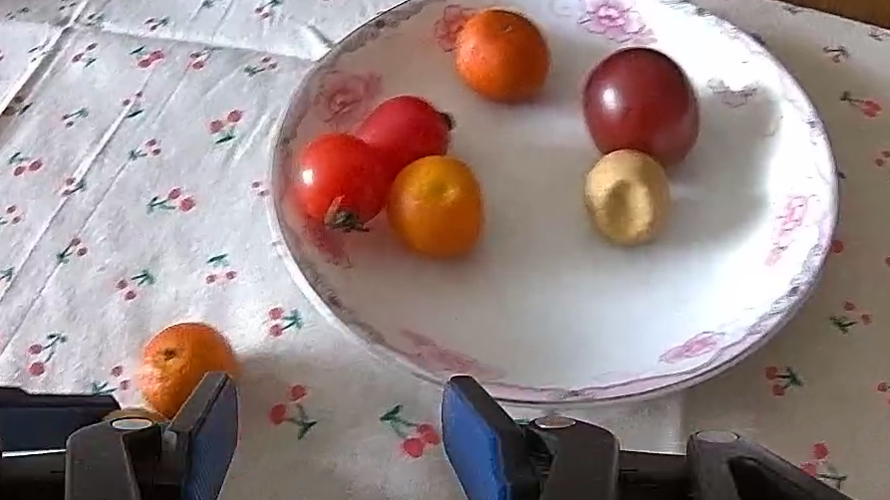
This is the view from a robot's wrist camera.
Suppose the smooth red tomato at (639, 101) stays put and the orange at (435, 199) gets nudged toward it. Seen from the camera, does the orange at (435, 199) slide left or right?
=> right
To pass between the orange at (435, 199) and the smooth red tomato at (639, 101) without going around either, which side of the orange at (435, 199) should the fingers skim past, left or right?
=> right
